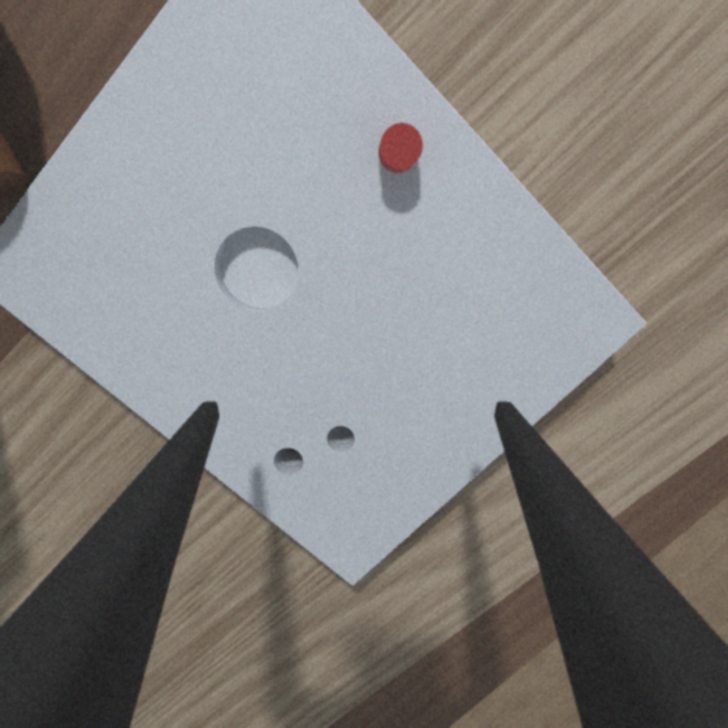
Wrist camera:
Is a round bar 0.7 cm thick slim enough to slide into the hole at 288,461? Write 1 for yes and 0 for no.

1

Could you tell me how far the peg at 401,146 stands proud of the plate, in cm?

1.2

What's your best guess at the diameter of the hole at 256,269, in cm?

2.6

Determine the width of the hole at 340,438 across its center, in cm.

1.0

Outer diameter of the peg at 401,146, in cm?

1.2

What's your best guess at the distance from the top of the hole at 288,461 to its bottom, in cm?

1.8

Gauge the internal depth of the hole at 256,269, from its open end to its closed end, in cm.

0.7

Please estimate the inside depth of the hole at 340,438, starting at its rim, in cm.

1.2

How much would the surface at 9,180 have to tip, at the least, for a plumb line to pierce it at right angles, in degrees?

90

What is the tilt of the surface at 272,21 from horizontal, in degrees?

0

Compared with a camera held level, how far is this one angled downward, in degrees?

74

